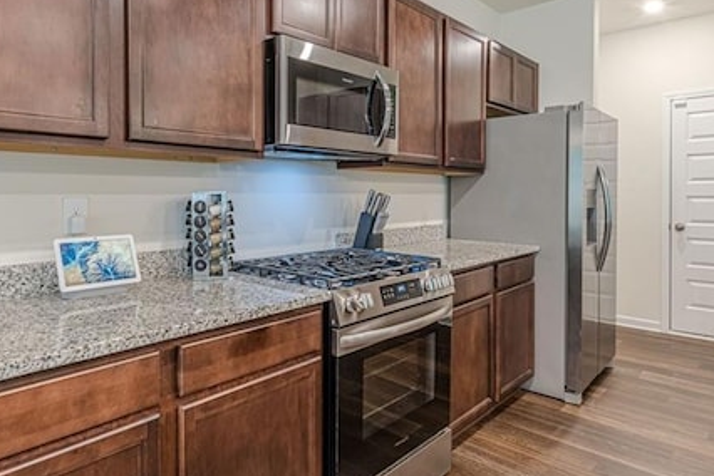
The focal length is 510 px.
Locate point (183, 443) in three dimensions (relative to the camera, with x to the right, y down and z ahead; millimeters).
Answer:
(-464, 541, 1339)

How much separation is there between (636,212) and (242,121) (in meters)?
4.35

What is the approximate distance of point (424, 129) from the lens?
112 inches

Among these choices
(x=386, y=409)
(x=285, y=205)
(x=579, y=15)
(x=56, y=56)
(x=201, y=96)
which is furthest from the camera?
(x=579, y=15)

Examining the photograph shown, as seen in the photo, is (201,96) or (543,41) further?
(543,41)

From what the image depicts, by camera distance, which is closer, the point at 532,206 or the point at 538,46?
the point at 532,206

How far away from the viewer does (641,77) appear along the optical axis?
191 inches

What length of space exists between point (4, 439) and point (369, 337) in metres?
1.16

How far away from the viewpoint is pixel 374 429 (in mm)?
1961

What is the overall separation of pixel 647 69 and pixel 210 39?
14.8 ft

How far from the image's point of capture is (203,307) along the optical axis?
146cm

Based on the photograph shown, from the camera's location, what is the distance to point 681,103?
4.67m

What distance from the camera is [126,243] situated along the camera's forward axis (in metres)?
1.67

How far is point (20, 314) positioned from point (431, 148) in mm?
2206

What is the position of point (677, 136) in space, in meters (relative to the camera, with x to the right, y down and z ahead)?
(2.76, -0.90, 4.70)

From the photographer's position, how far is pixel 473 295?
8.82 feet

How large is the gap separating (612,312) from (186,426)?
130 inches

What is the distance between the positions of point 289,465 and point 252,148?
1.09 metres

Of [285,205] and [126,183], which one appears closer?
[126,183]

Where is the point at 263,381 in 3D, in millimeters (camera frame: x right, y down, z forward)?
(-289, 431, 1549)

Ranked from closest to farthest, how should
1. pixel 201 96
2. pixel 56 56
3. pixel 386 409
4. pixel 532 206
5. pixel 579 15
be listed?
pixel 56 56, pixel 201 96, pixel 386 409, pixel 532 206, pixel 579 15

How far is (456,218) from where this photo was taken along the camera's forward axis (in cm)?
367

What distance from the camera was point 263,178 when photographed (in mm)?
2305
